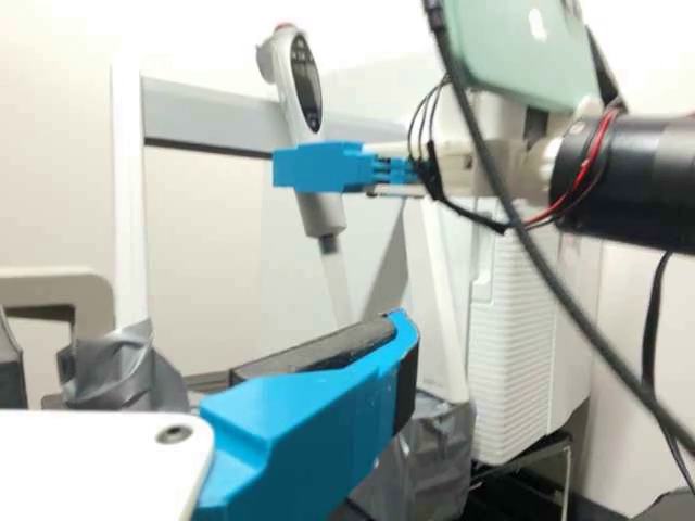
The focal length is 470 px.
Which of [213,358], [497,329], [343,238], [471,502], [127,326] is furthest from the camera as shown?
[213,358]

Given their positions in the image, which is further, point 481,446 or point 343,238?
point 343,238

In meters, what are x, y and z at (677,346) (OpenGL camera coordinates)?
(0.429, -0.112, -0.625)

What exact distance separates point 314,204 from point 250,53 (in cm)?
73.1

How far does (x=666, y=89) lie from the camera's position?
61.8cm

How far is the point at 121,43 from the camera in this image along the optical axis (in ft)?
2.804

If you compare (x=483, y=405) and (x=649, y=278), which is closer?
(x=483, y=405)

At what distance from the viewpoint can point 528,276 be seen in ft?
1.596

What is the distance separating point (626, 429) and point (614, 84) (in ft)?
1.616

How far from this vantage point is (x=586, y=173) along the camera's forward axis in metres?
0.227

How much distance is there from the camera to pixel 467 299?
47.4 cm

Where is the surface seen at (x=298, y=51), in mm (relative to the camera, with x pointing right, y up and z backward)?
(-40, 170, -385)

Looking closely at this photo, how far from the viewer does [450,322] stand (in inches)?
17.68

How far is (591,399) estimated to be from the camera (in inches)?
27.65

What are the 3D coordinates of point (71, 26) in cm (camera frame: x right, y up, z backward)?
(-47.2, 40.2, -81.8)

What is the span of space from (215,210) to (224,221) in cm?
2.9

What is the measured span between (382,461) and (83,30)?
855 mm

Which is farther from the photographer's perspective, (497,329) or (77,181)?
(77,181)

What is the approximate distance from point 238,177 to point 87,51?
327 millimetres

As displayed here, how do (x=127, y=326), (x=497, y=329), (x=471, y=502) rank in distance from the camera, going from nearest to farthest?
(x=127, y=326) → (x=497, y=329) → (x=471, y=502)

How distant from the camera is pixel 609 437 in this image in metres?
0.683

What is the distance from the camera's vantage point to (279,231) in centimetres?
67.9

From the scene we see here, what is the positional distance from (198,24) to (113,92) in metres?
0.662
